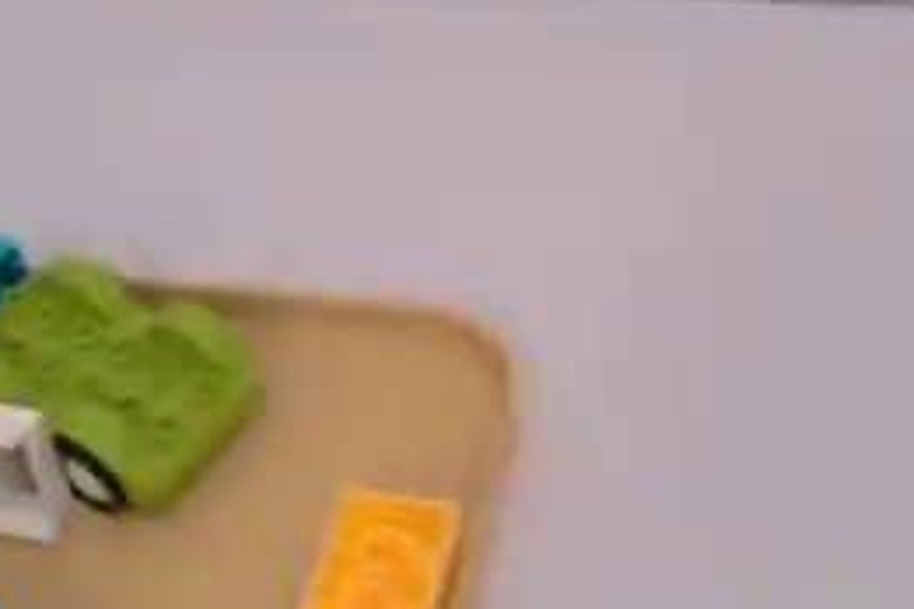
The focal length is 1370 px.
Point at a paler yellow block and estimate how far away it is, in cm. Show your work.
Location: (390, 544)
Endpoints: (320, 564), (442, 593)
Size in pixels = √((442 - 320)² + (593 - 564)²) = 125 px
Actual size ≈ 3.4 cm
Depth = focal length × actual size / size in pixels = 1370 × 3.4 / 125 = 37.3 cm
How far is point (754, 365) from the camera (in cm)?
41.3
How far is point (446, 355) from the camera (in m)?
0.42
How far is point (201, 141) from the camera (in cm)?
52.0
